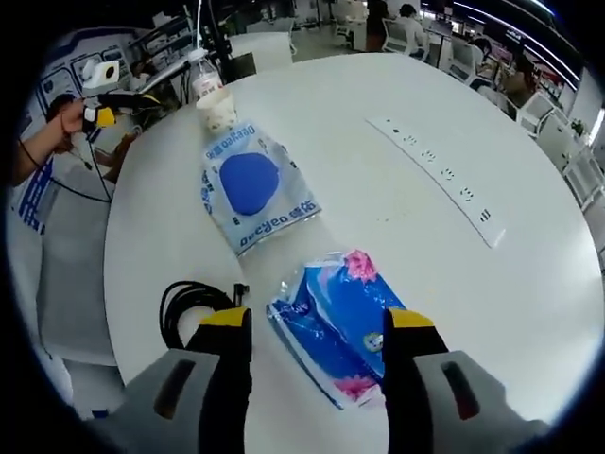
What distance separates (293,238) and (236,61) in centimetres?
198.8

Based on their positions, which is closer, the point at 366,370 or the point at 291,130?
the point at 366,370

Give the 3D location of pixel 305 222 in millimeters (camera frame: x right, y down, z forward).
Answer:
(-8, 2, 219)

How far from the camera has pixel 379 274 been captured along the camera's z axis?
0.183m

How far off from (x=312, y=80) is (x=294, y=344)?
0.544 meters

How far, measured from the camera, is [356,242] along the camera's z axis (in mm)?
203

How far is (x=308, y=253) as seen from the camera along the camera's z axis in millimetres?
202

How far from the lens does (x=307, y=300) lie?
0.164 metres

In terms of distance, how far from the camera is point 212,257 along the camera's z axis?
20.7cm

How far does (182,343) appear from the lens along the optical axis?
0.511ft

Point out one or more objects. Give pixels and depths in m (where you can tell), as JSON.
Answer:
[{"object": "blue-and-pink packet", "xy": [342, 326], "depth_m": 0.140}, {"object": "white table", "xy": [397, 218], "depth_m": 0.214}, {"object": "black cable", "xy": [187, 305]}, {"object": "power strip", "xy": [440, 175], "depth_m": 0.240}]

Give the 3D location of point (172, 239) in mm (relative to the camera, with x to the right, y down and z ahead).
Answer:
(-192, 26, 223)

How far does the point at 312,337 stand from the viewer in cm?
15.2

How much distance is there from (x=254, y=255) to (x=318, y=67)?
58.9 cm

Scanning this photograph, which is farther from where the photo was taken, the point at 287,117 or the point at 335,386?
the point at 287,117

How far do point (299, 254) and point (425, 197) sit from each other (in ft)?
0.564

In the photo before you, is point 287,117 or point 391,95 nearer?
point 287,117

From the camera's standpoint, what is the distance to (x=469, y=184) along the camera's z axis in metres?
0.229
